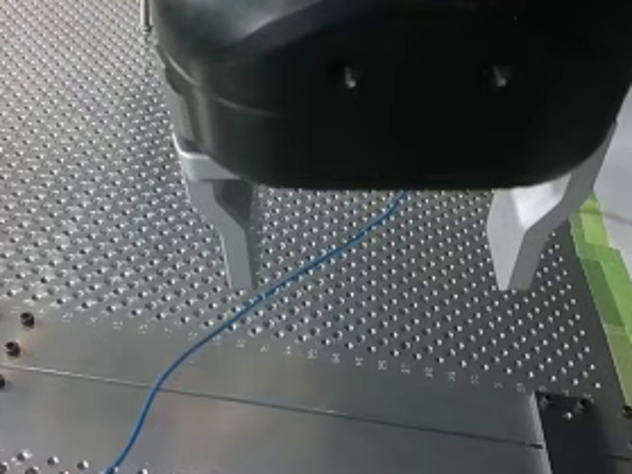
How far is the point at (223,316) from me, looking through this camera? Round it.

It's roughly 23 in from the lens.

how far away is the point at (261,393) from the camera in this shot
Round it.

The camera is 21 in from the point at (261,393).

Camera distance of the point at (14,445)? Round it.

18 in or so.

